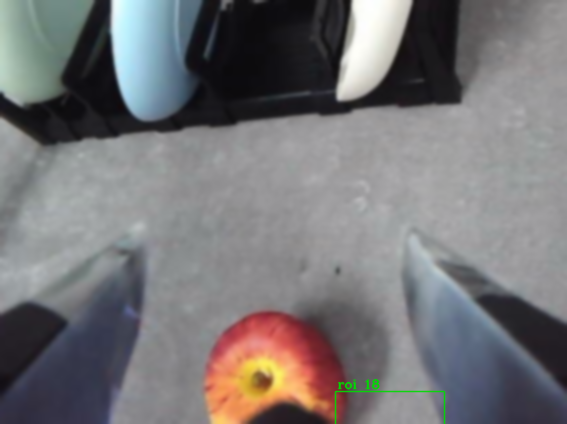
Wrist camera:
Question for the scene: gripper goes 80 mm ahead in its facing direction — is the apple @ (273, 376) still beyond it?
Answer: Yes.
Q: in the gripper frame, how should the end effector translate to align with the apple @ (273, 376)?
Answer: Left: 1 mm and down: 150 mm.
